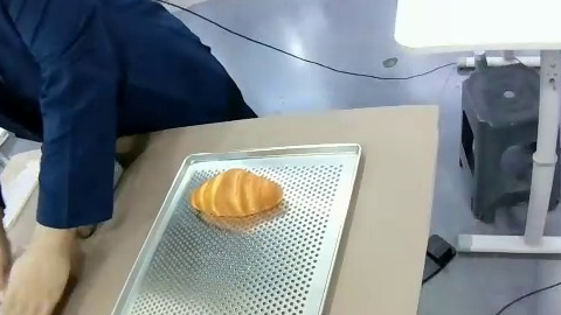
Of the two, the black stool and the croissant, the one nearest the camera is the croissant.
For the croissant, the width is 7.2cm.
